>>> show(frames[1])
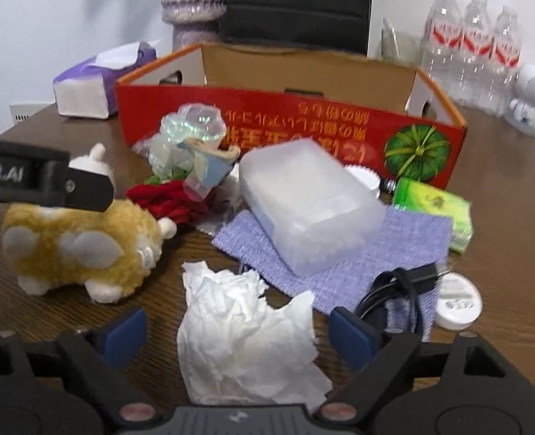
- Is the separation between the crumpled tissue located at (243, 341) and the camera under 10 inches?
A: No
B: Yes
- B: Yes
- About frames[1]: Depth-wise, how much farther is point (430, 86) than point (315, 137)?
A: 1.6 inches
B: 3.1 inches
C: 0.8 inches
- B: 3.1 inches
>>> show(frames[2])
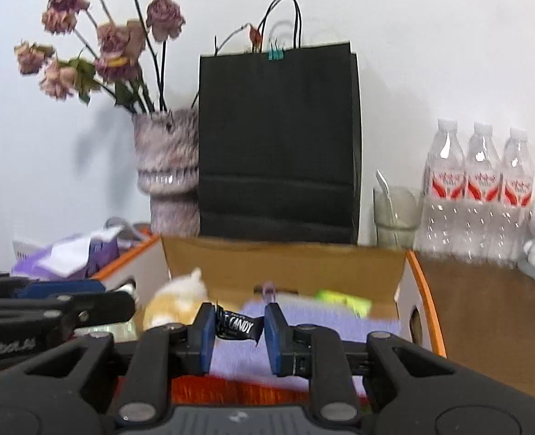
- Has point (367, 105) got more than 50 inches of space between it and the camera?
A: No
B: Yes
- A: No
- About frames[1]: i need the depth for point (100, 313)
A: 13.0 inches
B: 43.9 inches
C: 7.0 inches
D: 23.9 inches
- C: 7.0 inches
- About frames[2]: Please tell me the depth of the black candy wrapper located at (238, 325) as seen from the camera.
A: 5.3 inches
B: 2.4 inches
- A: 5.3 inches
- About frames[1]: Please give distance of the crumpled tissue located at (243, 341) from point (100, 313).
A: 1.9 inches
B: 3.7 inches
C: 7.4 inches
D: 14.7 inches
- B: 3.7 inches
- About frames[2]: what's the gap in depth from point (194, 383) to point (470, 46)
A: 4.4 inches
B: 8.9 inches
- B: 8.9 inches
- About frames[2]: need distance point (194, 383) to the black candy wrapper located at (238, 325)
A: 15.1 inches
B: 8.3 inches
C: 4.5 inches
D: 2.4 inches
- C: 4.5 inches
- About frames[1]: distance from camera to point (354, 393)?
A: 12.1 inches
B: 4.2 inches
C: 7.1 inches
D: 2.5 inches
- D: 2.5 inches
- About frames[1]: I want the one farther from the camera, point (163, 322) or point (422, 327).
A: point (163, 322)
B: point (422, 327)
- A: point (163, 322)
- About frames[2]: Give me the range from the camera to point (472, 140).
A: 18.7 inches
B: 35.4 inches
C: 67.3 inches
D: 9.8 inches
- A: 18.7 inches
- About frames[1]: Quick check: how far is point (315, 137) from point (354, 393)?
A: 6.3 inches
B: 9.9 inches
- B: 9.9 inches
